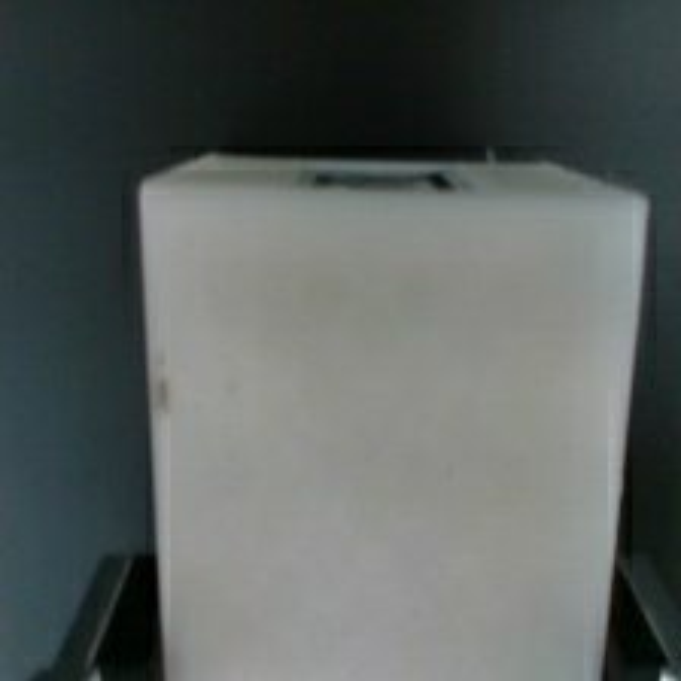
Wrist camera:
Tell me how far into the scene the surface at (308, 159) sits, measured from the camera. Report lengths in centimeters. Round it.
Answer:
Looks like 8 centimeters.
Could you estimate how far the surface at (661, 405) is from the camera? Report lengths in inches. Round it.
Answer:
The surface at (661, 405) sits about 3 inches away.
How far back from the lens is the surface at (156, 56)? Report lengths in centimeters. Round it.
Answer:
Estimated at 8 centimeters.
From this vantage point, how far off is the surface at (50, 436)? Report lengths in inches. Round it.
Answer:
The surface at (50, 436) sits about 4 inches away.
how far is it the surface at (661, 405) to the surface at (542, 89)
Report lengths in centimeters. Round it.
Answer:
Estimated: 4 centimeters.
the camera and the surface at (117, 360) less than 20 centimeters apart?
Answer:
Yes
